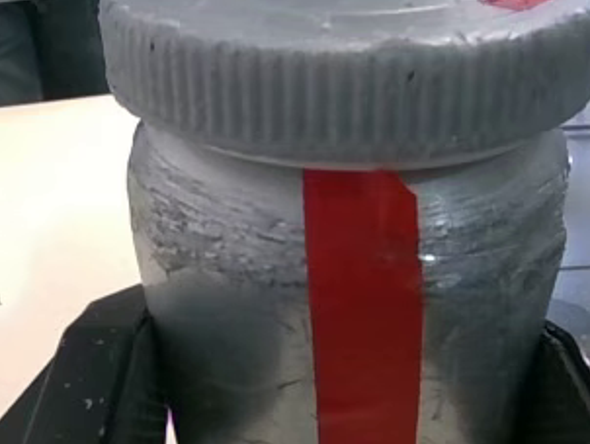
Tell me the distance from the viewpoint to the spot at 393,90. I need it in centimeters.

5.8 cm

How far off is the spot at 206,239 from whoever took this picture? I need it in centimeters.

6.8 cm

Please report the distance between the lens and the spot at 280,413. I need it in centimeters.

7.2 cm

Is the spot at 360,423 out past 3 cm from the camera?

yep

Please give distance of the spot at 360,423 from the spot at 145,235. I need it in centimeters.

2.7 cm

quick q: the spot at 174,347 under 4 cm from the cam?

nope

